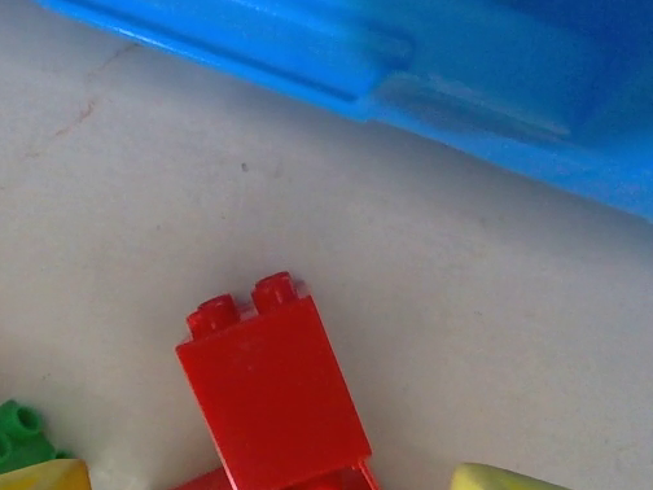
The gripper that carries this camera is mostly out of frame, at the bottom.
Is the pointing axis of your fingers within 50 mm of the green brick located at x=5, y=440?
(a) No (b) Yes
a
Determine if the end effector, advanced 60 mm along its pointing direction, would still be short of the green brick located at x=5, y=440.
(a) Yes (b) No
b
